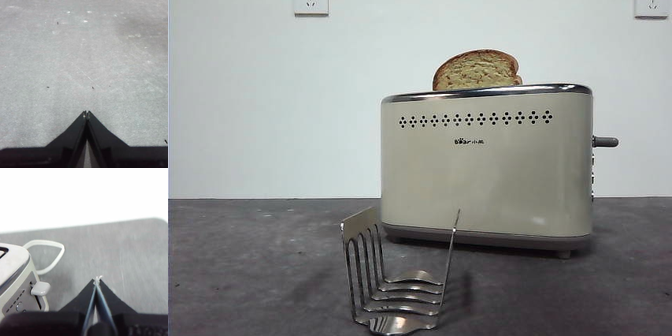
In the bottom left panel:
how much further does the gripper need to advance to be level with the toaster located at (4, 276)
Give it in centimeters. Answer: approximately 8.9 cm
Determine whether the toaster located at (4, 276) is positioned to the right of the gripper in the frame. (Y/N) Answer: N
